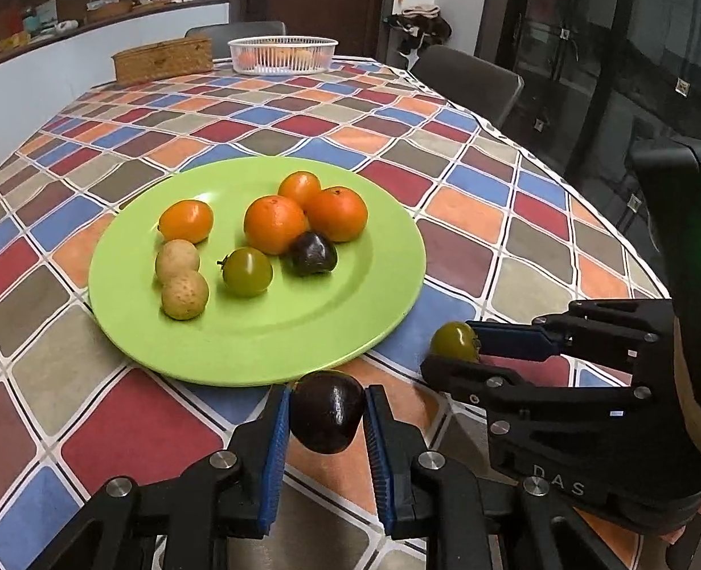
Estimate the camera's range to point (150,176). In m, please. Answer in JSON.
=> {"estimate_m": 0.296}
Estimate the camera's range to point (568,410). In m, please. Answer in JSON.
=> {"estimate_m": 0.099}
Estimate the camera's range to point (293,342). In m, please. Answer in JSON.
=> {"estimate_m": 0.165}
